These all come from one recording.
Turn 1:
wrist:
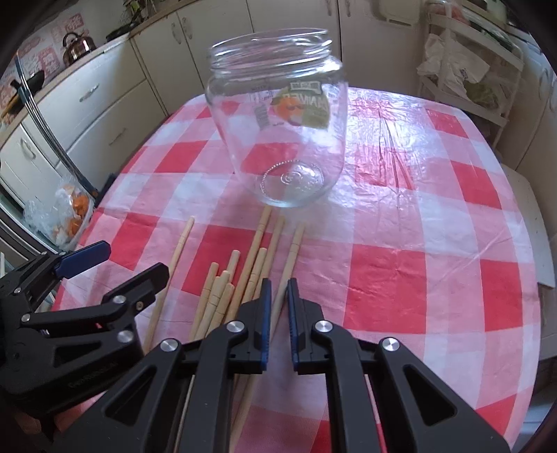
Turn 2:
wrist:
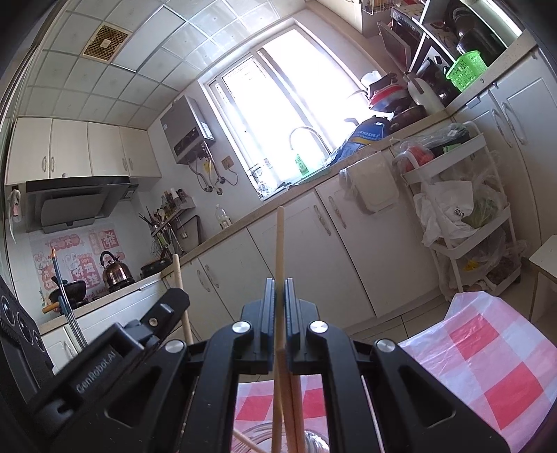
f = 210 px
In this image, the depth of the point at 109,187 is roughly 46.4 inches.
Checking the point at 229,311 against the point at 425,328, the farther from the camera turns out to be the point at 229,311.
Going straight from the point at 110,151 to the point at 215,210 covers 44.2 inches.
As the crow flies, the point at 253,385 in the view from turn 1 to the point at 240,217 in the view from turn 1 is 4.7 inches.
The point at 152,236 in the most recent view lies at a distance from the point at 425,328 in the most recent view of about 82.5 inches.
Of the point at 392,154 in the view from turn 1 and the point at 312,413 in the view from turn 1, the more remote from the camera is the point at 392,154 in the view from turn 1.
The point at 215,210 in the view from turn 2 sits 64.5 inches from the camera.
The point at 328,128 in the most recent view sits 54.7 inches from the camera.
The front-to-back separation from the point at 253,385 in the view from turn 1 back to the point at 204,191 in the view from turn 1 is 3.3 inches.
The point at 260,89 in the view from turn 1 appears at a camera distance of 3.3 inches.
